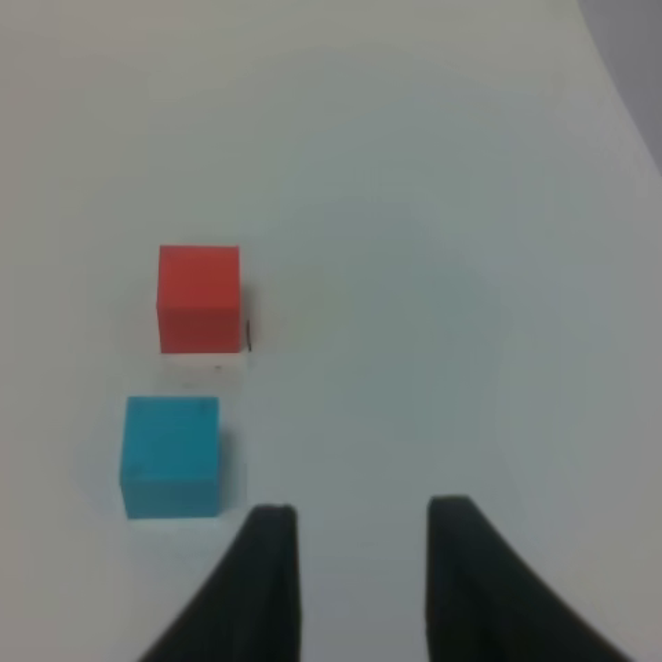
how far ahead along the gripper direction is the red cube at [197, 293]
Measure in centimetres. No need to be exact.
29 centimetres
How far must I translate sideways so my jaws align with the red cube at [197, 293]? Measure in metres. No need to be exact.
0.06 metres to the left
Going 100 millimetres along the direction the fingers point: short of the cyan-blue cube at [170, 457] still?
Yes
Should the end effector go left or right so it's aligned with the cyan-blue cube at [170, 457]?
Left
